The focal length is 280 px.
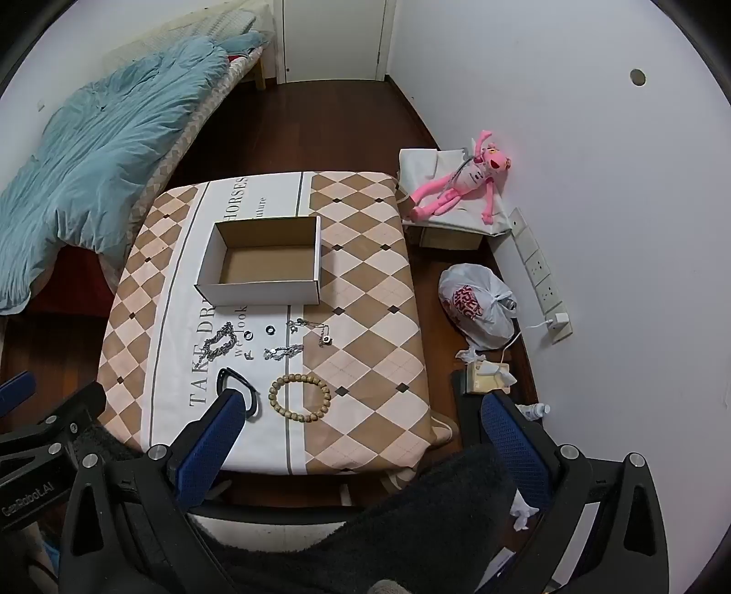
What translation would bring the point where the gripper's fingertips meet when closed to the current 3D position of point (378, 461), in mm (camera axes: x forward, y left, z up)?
(205, -20, -162)

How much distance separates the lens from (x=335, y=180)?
0.553m

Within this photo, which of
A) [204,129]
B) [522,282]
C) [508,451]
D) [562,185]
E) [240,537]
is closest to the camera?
[508,451]

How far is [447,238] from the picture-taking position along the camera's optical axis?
0.919 m

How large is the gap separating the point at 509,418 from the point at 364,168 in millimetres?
1376

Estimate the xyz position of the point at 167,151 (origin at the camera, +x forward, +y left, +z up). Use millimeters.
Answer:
(591, 585, 479)

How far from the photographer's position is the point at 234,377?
36.3 centimetres

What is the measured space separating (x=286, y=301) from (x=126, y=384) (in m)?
0.319

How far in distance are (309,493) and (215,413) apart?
2.435ft

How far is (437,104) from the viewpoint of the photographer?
115.4 centimetres

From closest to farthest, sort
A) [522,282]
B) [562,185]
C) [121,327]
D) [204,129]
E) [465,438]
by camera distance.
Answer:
1. [121,327]
2. [562,185]
3. [465,438]
4. [522,282]
5. [204,129]

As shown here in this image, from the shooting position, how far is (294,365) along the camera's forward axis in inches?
15.04

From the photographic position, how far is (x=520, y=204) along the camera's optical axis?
2.458 ft

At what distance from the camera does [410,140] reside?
141.3 cm

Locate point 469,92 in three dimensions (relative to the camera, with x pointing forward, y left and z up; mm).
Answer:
(844, -440, 900)

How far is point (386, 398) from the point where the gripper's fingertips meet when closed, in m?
0.259

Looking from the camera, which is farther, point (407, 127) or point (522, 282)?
point (407, 127)

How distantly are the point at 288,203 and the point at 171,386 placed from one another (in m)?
0.396

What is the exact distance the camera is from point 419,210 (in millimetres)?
812

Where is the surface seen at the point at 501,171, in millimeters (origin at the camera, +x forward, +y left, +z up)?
(795, -473, 477)

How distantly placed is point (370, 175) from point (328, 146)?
96.4cm

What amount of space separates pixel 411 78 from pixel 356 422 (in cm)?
201.7

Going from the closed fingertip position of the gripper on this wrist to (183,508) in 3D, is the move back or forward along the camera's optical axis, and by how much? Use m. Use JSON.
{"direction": "back", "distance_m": 0.076}

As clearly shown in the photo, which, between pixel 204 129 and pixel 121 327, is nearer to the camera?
pixel 121 327

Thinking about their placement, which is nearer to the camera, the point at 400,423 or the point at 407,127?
the point at 400,423

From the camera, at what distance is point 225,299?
39.2cm

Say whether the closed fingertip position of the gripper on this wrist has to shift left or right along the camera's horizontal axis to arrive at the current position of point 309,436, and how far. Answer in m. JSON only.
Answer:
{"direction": "left", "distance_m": 0.072}
